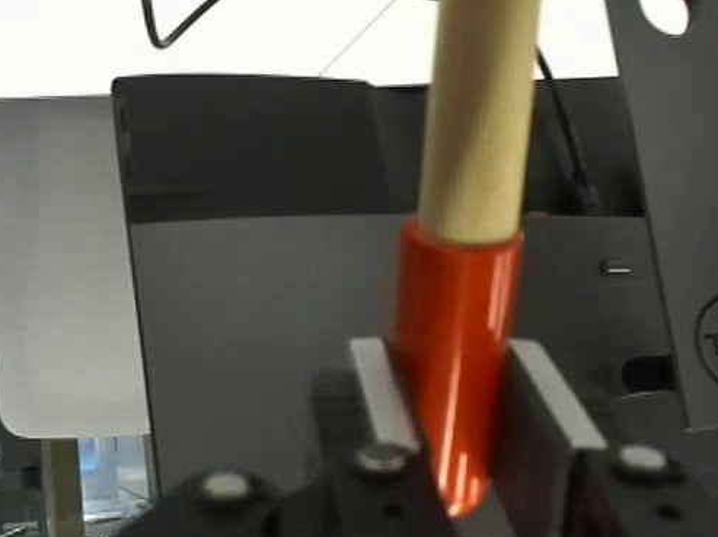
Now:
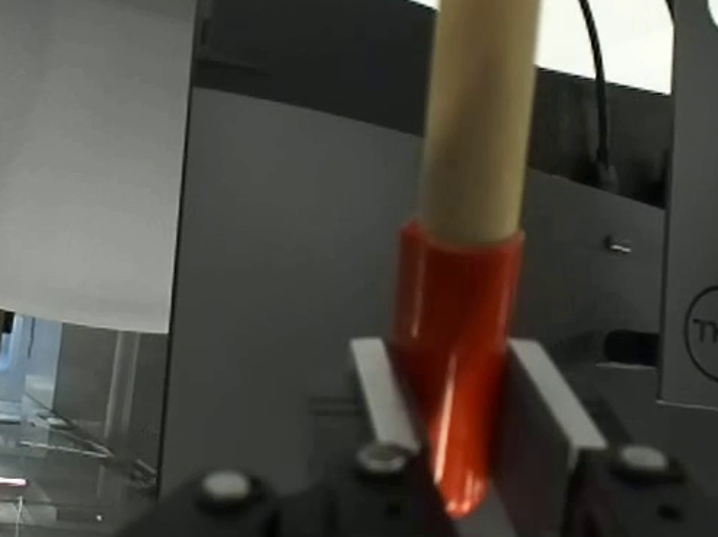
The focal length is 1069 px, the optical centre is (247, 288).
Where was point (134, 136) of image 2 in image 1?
hidden
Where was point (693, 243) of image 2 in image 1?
[686, 256]
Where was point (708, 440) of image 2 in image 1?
out of view
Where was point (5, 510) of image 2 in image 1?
out of view
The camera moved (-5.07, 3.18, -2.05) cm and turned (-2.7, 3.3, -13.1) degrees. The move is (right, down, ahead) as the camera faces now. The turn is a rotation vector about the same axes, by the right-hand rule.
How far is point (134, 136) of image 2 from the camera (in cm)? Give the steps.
In image 1: hidden, so can't triangulate
Depth ≈ 146.9 cm
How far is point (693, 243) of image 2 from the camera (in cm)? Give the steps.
In image 1: (686, 256)
Lens distortion: small
With the camera's turn undone = (686, 256) rotated by (2.7, -3.3, 13.1) degrees = (618, 299)
Disparity in x = 618 - 693 = -75 px
Pixels from centre = 618 - 247 = 371 px
Depth = (focal length · move right - pixels from centre · move ahead) / disparity = (1069 · (-5.07) - 371 · (-2.05)) / (-75) = (-5419.83 - (-760.55)) / (-75) = -4659.28 / (-75) = 62.1 cm
